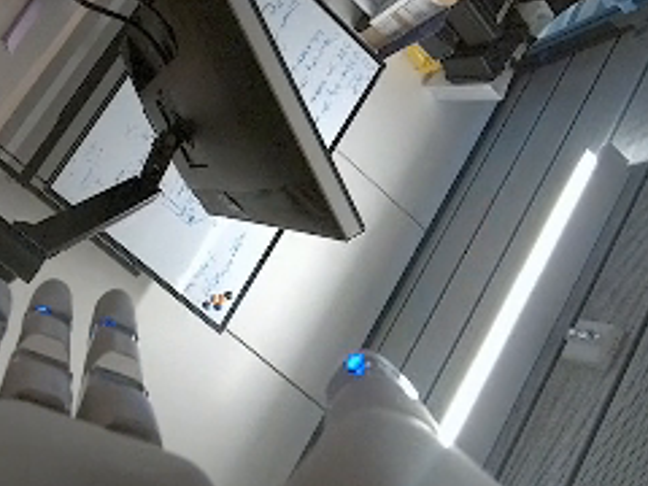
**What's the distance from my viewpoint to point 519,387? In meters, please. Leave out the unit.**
1.96

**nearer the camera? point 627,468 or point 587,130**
point 627,468

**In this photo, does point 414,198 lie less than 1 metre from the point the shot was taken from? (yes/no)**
no

